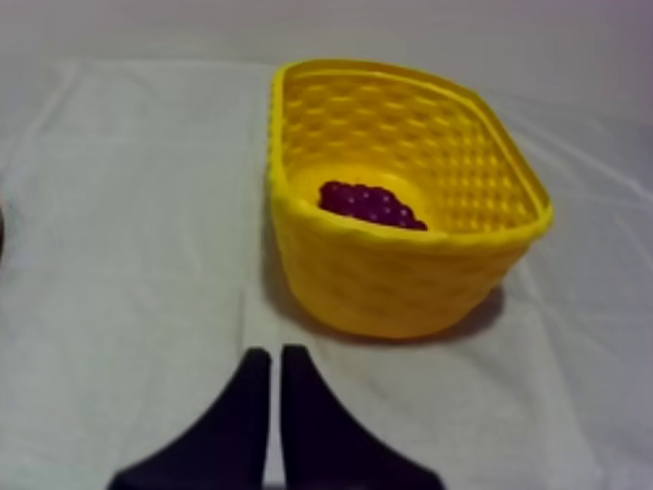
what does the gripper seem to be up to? it looks like a pick-and-place task with the grapes and the basket, though it's not clear if they're being put in or taken out.
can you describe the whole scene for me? a yellow basket with a woven-look texture sits on a wrinkled white cloth, with a bunch of purple grapes inside it. two dark, pointed gripper fingers reach in from the bottom, close together with nothing visible between them. a sliver of some dark object shows at the left edge, but too little of it to tell what it is.
camera to the yellow basket located at (404, 280) distance pls About 275 millimeters
Pixel (493, 98) — depth? About 636 millimeters
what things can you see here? a yellow basket, a bunch of purple grapes, a white cloth, the dark gripper tips, and a bit of something dark at the left edge.
